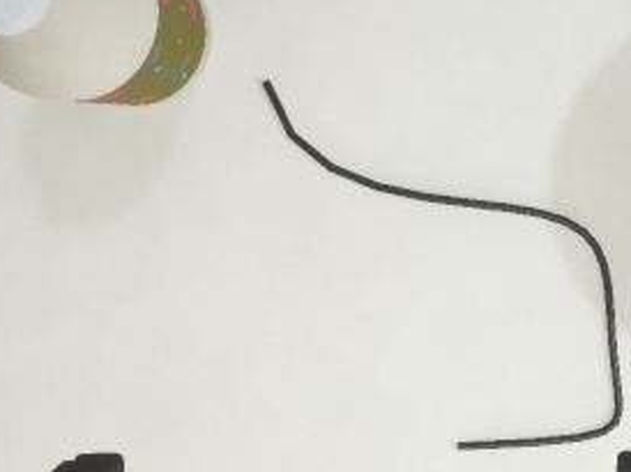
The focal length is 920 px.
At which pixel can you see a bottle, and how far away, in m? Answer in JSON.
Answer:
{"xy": [72, 5], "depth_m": 0.301}

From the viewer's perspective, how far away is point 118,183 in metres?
0.456

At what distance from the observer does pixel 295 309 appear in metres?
0.457

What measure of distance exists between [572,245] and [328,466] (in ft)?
0.542

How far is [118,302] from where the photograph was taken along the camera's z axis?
0.463 m

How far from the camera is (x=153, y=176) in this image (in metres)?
0.454

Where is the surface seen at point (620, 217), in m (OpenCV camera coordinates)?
(0.147, -0.009, 0.439)

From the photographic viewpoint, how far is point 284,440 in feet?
1.527

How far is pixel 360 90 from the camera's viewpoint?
0.442 metres

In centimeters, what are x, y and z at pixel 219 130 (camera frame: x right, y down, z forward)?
(-4.5, -5.0, 44.9)

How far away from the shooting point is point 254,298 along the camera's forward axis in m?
0.458

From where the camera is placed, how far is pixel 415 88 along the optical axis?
17.31 inches
